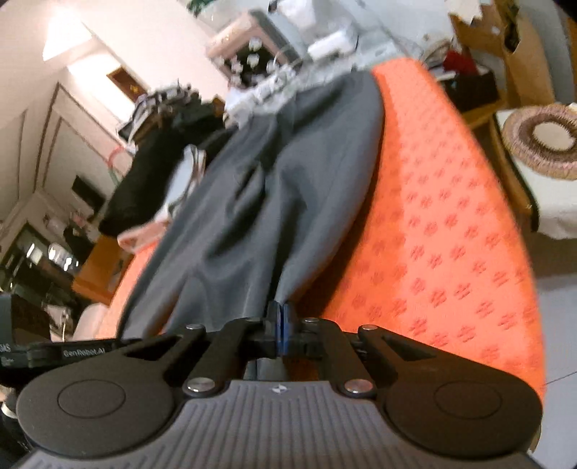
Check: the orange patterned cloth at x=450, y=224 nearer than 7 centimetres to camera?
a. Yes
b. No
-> b.
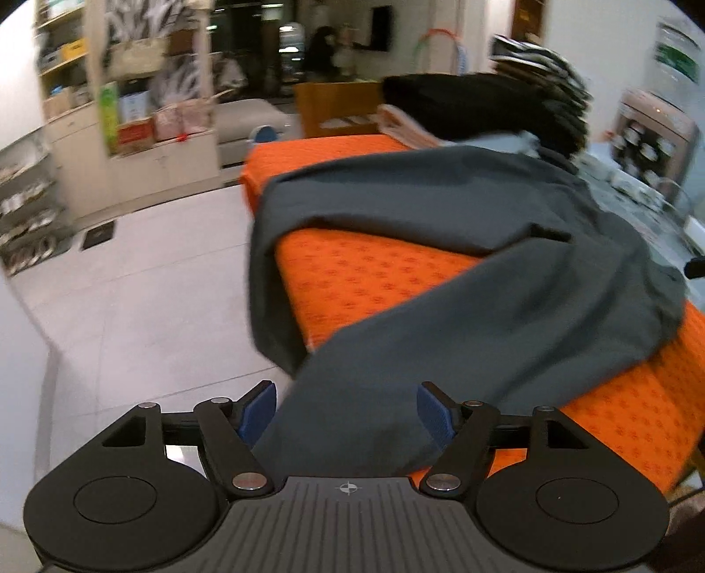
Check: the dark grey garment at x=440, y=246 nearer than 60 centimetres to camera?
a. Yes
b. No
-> a.
